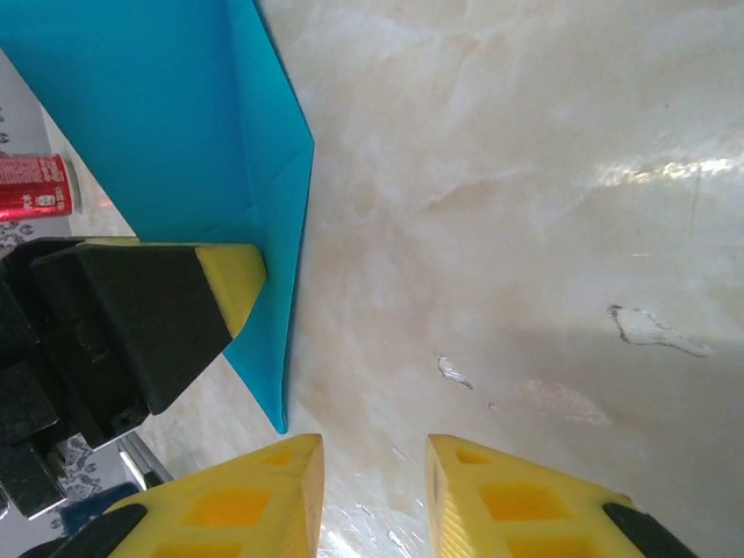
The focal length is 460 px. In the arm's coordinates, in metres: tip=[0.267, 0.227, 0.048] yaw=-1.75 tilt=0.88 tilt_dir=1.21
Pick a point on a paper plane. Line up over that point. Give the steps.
Paper plane: pixel (173, 116)
Spot straight below the gripper: (489, 392)
Gap right in the picture ≈ -0.119 m
Gap up in the picture ≈ 0.069 m
Picture right, in the arm's axes = (cos(yaw), sin(yaw)) = (cos(-1.75), sin(-1.75)) = (-0.178, -0.984)
Picture up, in the arm's axes = (-sin(yaw), cos(yaw)) = (0.984, -0.178)
Move = gap right × picture right + gap up × picture up = -0.119 × (-0.178, -0.984) + 0.069 × (0.984, -0.178) = (0.089, 0.105) m
New position = tip + move = (0.267, 0.227) + (0.089, 0.105) = (0.356, 0.332) m
Distance to move = √(0.089² + 0.105²) = 0.138 m
Already lined up (within 0.02 m)? 0.138 ≥ 0.02, so no
